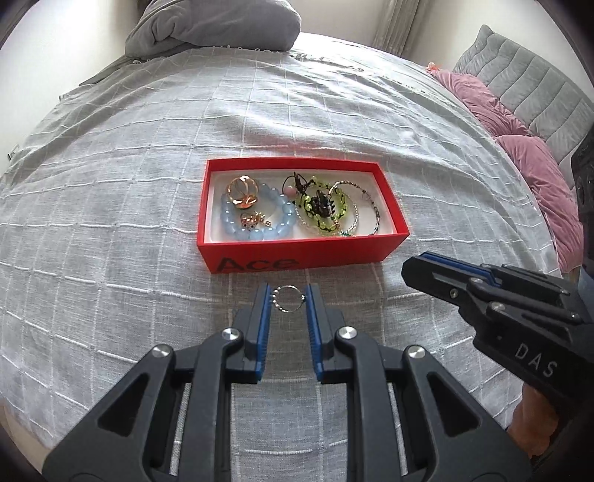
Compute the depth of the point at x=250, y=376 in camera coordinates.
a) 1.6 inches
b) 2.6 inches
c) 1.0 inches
b)
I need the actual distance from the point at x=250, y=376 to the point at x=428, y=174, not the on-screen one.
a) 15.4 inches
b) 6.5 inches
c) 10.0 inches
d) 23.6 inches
a)
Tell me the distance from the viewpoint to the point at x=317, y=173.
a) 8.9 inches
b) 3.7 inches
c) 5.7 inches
a)
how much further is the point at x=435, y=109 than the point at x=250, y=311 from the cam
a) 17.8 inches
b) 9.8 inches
a)
